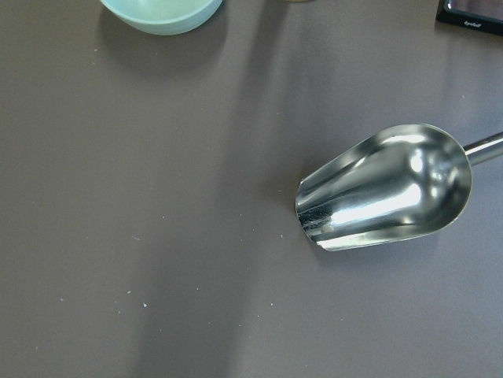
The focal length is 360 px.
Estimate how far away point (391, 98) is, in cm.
36.0
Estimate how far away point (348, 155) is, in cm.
33.3
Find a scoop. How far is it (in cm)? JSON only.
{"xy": [385, 188], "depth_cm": 32.3}
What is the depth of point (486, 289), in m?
0.332
